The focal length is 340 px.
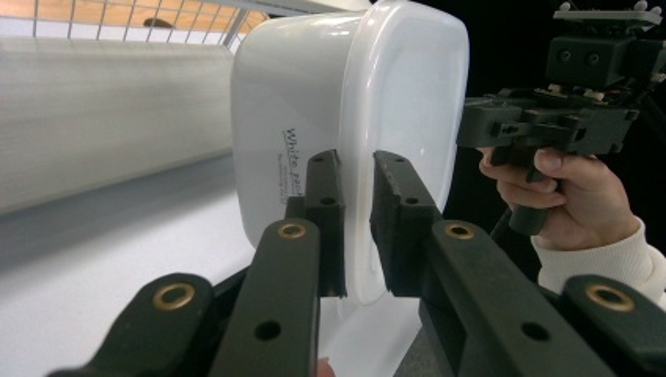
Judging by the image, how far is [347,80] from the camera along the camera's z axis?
4.71 inches

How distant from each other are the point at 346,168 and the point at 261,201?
0.072 meters

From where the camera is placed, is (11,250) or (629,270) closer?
(11,250)

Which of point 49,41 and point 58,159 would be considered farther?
point 49,41

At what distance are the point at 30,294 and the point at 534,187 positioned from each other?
0.354 meters

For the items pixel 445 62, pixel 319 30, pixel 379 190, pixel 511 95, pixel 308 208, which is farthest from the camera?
pixel 511 95

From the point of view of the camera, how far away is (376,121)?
127 millimetres

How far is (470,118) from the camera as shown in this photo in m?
0.195

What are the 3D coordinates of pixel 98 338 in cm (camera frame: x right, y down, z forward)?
(-16.2, 10.4, 23.4)

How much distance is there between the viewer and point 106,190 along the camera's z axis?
0.946 feet

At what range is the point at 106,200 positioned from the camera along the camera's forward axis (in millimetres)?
284

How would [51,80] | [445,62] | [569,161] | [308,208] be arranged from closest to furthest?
1. [308,208]
2. [445,62]
3. [569,161]
4. [51,80]

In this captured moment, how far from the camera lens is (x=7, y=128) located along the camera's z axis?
25.4cm

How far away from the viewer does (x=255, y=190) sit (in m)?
0.182

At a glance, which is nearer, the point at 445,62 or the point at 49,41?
the point at 445,62

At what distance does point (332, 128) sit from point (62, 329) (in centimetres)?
23.1

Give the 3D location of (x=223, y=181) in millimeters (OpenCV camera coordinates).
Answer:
(-119, -8, 371)

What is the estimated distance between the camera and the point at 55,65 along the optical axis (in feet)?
0.993

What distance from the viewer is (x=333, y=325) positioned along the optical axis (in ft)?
1.181

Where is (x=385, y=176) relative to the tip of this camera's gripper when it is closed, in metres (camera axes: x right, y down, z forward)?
(0.011, 0.001, -0.009)

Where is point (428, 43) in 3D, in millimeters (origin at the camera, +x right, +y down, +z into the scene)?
(46, -70, 164)

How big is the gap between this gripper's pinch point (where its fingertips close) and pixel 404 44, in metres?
0.075

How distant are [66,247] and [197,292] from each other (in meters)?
0.258

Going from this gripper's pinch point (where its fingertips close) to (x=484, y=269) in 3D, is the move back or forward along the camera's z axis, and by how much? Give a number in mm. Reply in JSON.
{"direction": "back", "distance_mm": 43}

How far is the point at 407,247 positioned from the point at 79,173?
28.7 cm

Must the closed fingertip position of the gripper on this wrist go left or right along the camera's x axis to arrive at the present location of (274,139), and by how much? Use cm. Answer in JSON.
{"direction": "left", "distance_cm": 3.4}

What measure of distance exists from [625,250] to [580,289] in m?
0.286
